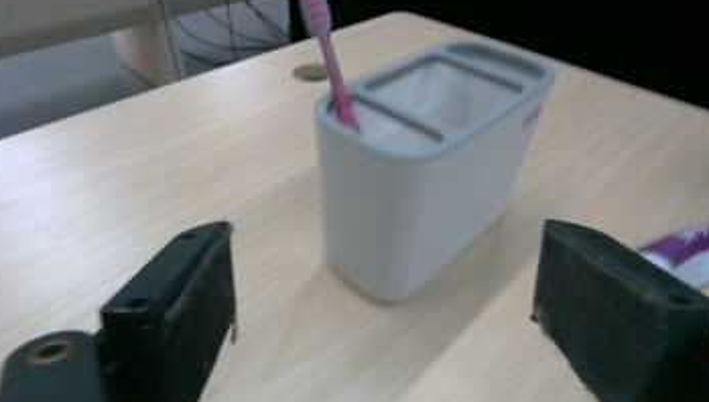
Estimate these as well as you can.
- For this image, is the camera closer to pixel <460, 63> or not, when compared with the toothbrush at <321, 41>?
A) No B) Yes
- A
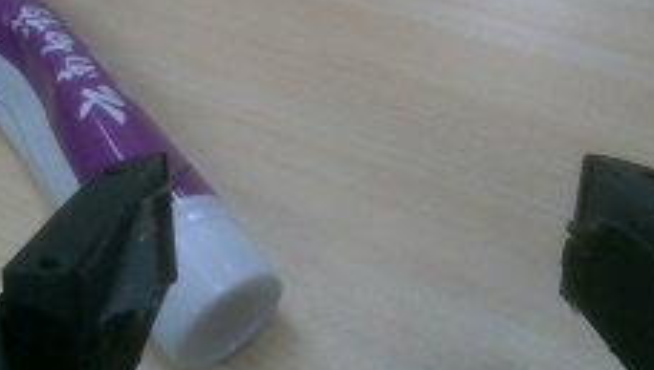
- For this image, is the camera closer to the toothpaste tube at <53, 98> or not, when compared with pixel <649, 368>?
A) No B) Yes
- A
